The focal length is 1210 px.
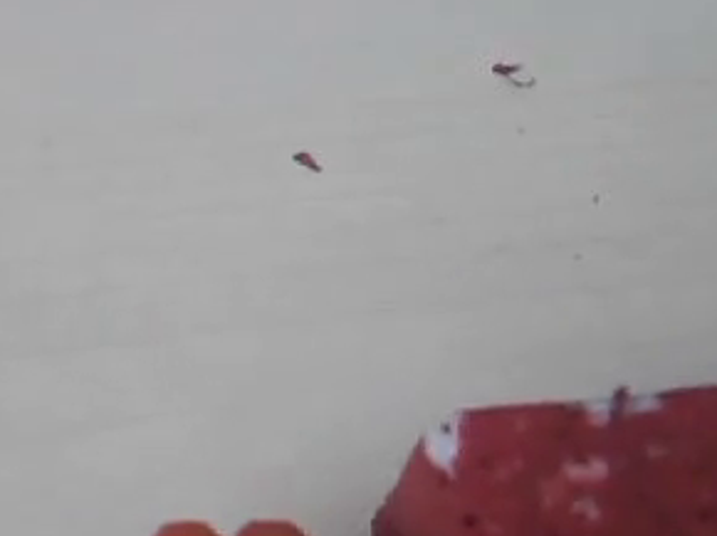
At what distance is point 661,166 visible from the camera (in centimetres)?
18.6

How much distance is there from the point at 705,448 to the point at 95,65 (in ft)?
0.36

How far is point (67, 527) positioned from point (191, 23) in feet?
0.26

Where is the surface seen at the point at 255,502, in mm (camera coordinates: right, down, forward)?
(-13, 31, 159)

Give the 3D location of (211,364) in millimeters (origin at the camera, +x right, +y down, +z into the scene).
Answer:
(-20, 13, 166)

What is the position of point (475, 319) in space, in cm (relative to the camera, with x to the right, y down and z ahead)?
(1.6, 0.7, 17.3)

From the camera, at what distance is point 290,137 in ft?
0.59

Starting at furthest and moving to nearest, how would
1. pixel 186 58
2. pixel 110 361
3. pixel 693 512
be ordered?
pixel 186 58 > pixel 110 361 > pixel 693 512

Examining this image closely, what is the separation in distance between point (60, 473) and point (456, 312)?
5.9 cm

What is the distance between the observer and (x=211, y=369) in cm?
16.5

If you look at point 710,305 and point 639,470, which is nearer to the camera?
point 639,470

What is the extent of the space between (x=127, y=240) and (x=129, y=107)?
0.02 m

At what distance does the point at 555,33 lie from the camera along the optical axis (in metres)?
0.19

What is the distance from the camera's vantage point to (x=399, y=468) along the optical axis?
0.16 meters

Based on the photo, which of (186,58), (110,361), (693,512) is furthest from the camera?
(186,58)

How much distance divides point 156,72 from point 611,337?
0.08 metres

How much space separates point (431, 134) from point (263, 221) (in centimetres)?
2.9

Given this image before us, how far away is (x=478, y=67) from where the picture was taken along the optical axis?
190 mm

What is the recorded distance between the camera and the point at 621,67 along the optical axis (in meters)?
0.19

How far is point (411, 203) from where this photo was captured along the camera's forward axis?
179 mm

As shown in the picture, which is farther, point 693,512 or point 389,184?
point 389,184

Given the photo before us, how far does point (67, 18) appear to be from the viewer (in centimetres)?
18.6

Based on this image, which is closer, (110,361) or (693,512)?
(693,512)
